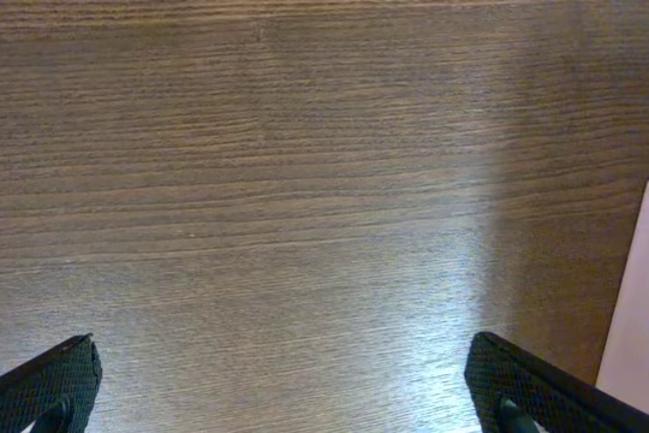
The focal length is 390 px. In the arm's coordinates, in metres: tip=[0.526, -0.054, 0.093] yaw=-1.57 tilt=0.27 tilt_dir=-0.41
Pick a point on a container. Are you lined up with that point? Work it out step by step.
Container: pixel (639, 300)
Where the gripper would land: (262, 244)
Offset right in the image ≈ 0.201 m
Offset up in the image ≈ -0.032 m
Image right, in the arm's axes = (cos(yaw), sin(yaw)) = (cos(-1.57), sin(-1.57)) = (0.001, -1.000)
Image up, in the arm's axes = (-sin(yaw), cos(yaw)) = (1.000, 0.001)
Move = offset right × image right + offset up × image up = 0.201 × (0.001, -1.000) + (-0.032) × (1.000, 0.001) = (-0.032, -0.201) m
Goal = tip + move = (0.526, -0.054) + (-0.032, -0.201) = (0.494, -0.255) m
Length of the move = √((-0.032)² + (-0.201)²) = 0.204 m
Lined up (within 0.02 m)? 0.204 ≥ 0.02, so no
